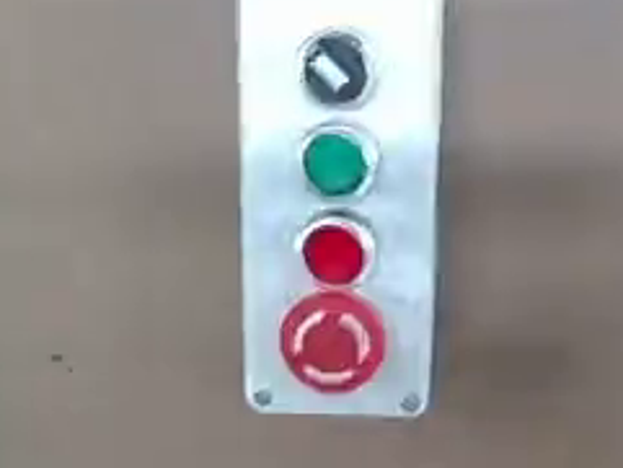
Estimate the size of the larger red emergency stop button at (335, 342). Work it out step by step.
Physical size ≈ 3.8 cm
Edges: (280, 342), (383, 342)
Size in the image = 383 - 280 = 103 px
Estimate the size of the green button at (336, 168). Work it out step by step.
Physical size ≈ 2.3 cm
Edges: (336, 130), (336, 195)
Size in the image = 195 - 130 = 65 px
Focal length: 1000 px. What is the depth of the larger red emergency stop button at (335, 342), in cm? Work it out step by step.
Distance = focal length · physical size / size in the image = 1000 · 3.8 / 103 = 36.9 cm
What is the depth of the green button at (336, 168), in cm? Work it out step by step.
Distance = focal length · physical size / size in the image = 1000 · 2.3 / 65 = 35.4 cm
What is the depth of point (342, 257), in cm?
36.6
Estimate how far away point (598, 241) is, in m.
0.442
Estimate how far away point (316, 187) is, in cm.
36.2
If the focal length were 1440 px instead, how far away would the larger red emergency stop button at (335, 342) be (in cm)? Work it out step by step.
Distance = focal length · physical size / size in the image = 1440 · 3.8 / 103 = 53.1 cm
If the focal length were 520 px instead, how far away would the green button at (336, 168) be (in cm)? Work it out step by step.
Distance = focal length · physical size / size in the image = 520 · 2.3 / 65 = 18.4 cm
